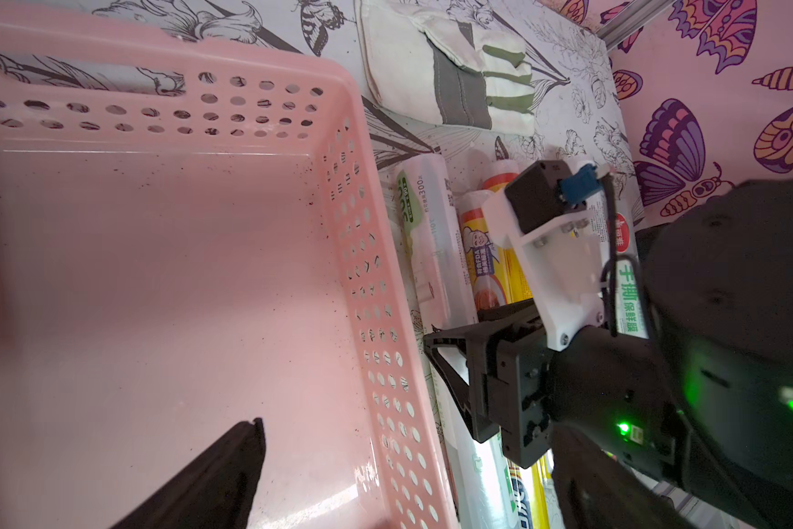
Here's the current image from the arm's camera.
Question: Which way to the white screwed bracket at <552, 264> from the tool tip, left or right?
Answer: right

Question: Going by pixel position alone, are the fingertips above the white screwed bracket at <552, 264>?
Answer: no

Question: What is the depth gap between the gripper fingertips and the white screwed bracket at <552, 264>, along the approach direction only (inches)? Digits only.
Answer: 3.3

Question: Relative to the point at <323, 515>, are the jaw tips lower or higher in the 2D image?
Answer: higher

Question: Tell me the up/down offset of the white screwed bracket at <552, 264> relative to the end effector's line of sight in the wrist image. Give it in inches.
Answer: up: 0.6

